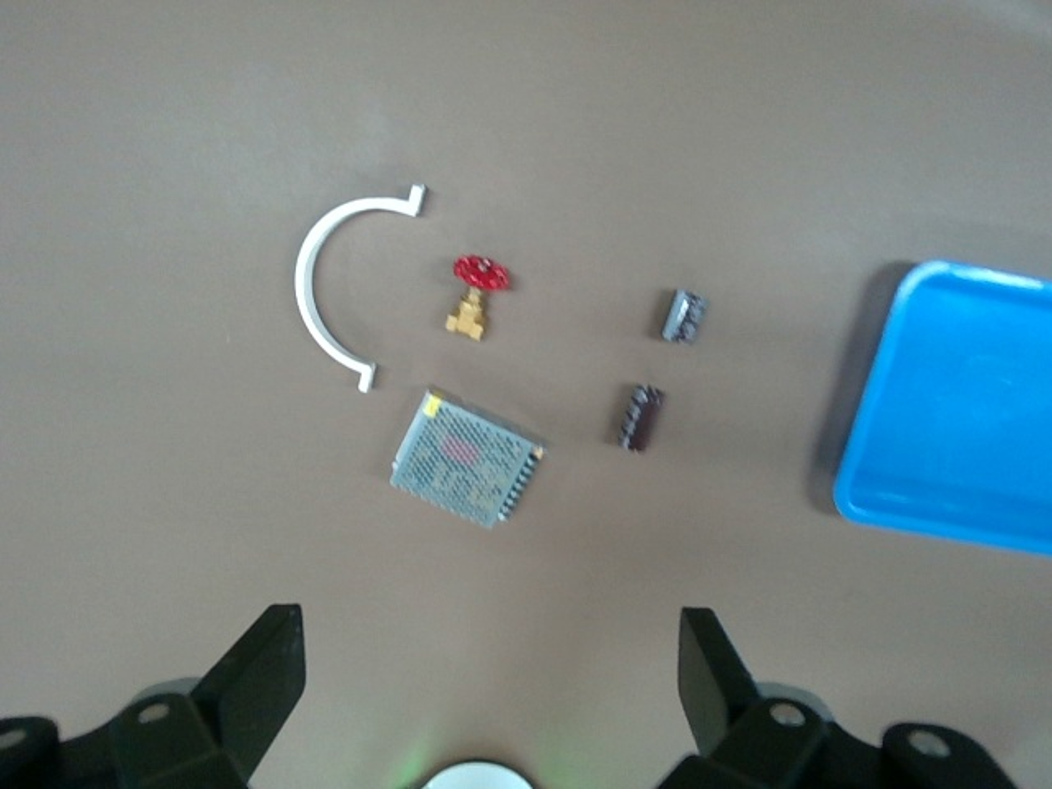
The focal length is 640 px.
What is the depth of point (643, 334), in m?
0.627
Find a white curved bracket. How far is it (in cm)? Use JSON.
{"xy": [406, 206], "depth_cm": 57.7}
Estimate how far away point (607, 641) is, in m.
0.709
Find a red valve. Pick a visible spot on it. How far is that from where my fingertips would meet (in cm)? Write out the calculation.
Where the fingertips would meet: pixel (491, 642), depth ≈ 16.4 cm
Red valve: pixel (480, 272), depth ≈ 57.6 cm
Ahead = object depth − fingertip depth = 57.6 − 16.4 = 41.2 cm
Right of the fingertips ≈ -3.5 cm
Down from the fingertips ≈ -17.9 cm
Total distance = √(ahead² + right² + down²) = √(41.2² + (-3.5)² + (-17.9)²) = 45.1 cm
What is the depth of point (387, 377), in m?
0.635
